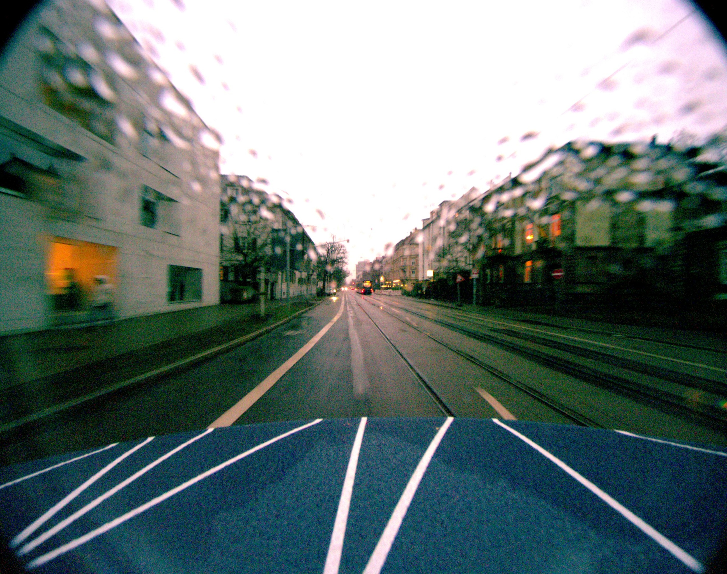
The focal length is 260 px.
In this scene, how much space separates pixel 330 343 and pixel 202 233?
14188 millimetres

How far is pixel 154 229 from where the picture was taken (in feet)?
47.8

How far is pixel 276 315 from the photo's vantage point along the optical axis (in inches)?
558

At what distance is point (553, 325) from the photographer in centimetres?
1210

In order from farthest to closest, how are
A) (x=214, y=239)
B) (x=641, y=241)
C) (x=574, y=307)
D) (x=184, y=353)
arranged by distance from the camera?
(x=641, y=241) > (x=574, y=307) > (x=214, y=239) > (x=184, y=353)

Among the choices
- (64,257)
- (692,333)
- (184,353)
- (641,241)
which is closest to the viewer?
(184,353)

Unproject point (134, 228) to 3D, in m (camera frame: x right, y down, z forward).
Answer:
(-10.32, -2.72, 11.41)

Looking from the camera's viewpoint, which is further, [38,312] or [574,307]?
[574,307]

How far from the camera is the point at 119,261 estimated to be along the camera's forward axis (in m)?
10.8

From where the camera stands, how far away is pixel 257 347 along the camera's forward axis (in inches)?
303

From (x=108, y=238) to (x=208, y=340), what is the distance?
679 cm

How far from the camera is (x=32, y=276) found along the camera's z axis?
7780mm

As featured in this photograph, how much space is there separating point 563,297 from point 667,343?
47.4 feet

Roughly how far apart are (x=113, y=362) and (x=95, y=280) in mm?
7711

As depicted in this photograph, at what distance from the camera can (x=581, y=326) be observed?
11.7m

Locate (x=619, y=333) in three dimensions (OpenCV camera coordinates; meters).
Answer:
(10.07, 1.71, 10.11)

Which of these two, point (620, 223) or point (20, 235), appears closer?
point (20, 235)

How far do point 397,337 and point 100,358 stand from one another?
766 centimetres

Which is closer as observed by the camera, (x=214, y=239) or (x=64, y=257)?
(x=64, y=257)

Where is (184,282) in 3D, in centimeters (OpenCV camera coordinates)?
(-1296, -49, 1837)

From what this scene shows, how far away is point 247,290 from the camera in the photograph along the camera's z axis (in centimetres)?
2119

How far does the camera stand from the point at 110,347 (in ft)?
22.4

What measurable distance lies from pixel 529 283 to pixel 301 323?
77.7ft
